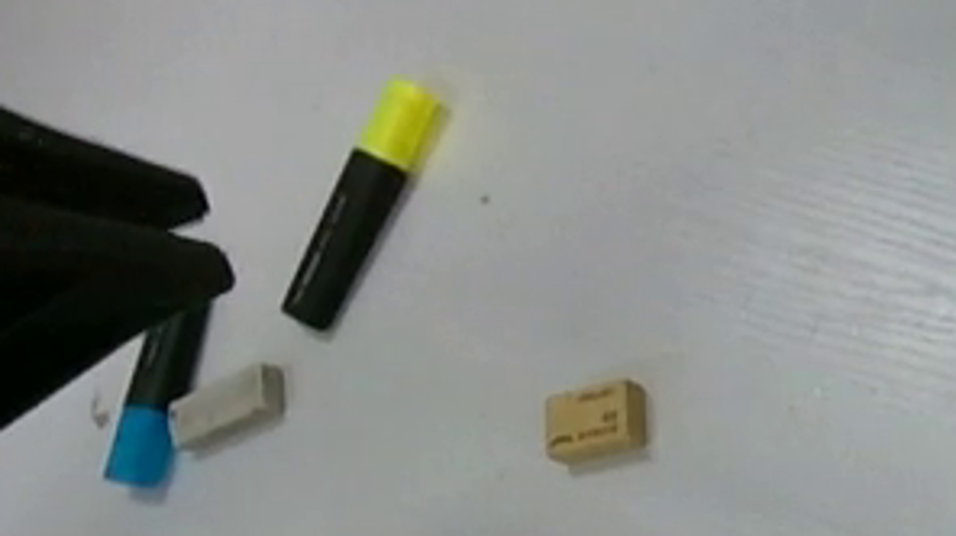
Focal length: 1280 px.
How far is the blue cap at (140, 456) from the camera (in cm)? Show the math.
Actual span: about 3.4 cm
Endpoints: (132, 486), (154, 408)
Span in the image = sqrt((154 - 132)^2 + (486 - 408)^2) = 81 px
Distance = focal length * actual span / span in the image = 1280 * 3.4 / 81 = 53.7 cm
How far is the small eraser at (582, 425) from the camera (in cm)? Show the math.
Actual span: about 3.6 cm
Endpoints: (546, 434), (647, 411)
Span in the image = sqrt((647 - 546)^2 + (434 - 411)^2) = 104 px
Distance = focal length * actual span / span in the image = 1280 * 3.6 / 104 = 44.3 cm
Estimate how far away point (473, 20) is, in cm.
51.4
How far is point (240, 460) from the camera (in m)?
0.515
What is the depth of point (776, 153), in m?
0.424
